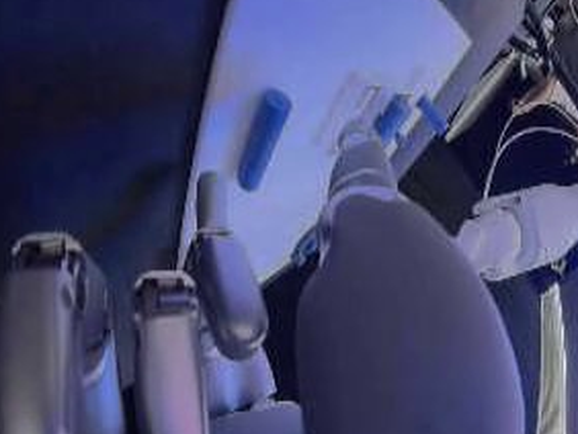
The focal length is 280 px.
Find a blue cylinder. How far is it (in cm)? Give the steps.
Position in the image: (271, 115)
Endpoints: (242, 188), (280, 93)
Span in the image = √((280 - 242)² + (188 - 93)²) = 102 px
True span ≈ 4.8 cm
Depth = focal length · true span / span in the image = 280 · 4.8 / 102 = 13.2 cm
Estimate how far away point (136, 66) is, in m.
0.079
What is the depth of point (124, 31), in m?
0.067
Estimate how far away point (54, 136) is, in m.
0.073
